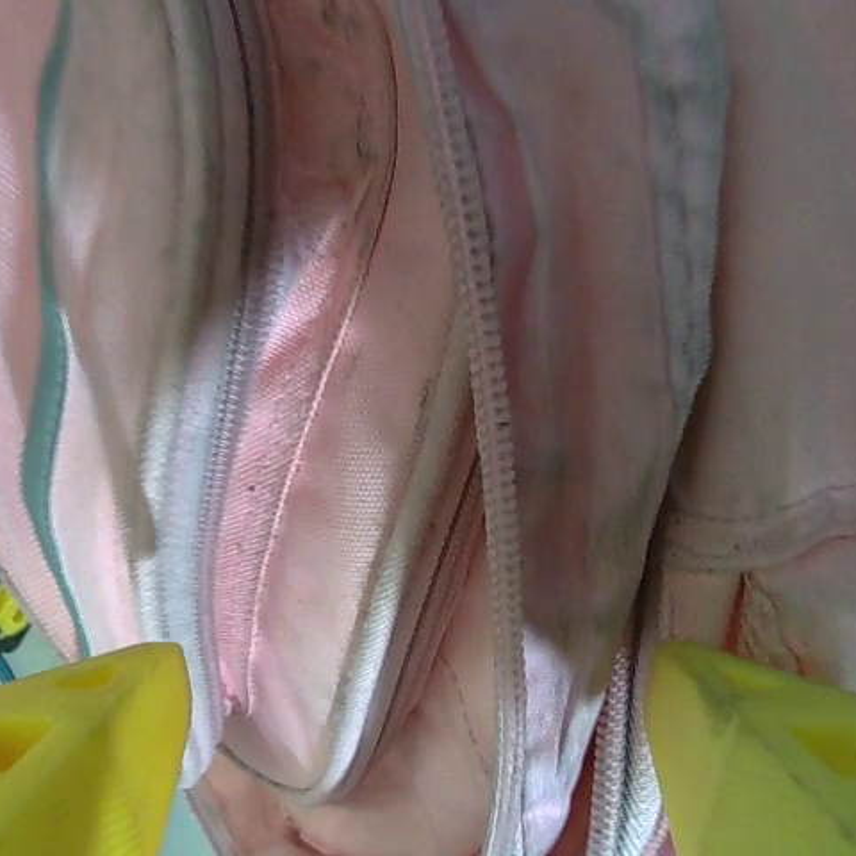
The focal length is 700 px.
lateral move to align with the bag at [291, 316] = 2 cm left
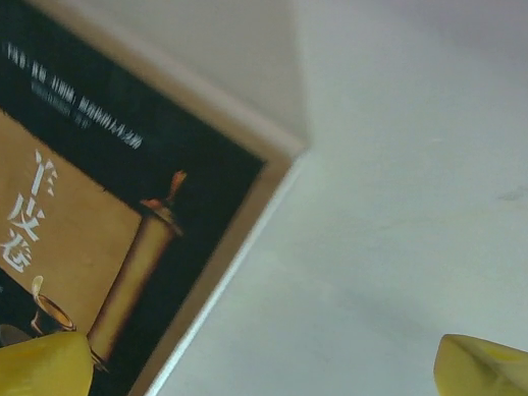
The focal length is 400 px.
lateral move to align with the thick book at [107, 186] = 5 cm left
